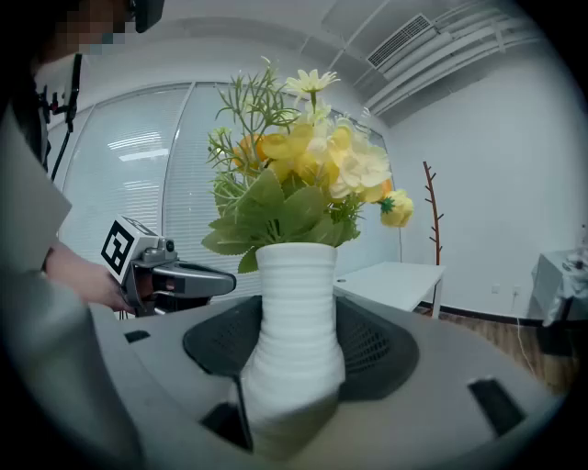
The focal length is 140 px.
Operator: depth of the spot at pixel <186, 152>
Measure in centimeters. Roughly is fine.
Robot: 73 cm
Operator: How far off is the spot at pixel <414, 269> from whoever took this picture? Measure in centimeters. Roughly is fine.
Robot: 89 cm
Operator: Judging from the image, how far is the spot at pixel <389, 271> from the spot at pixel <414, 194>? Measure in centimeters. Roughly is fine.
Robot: 135 cm
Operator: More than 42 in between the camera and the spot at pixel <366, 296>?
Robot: no
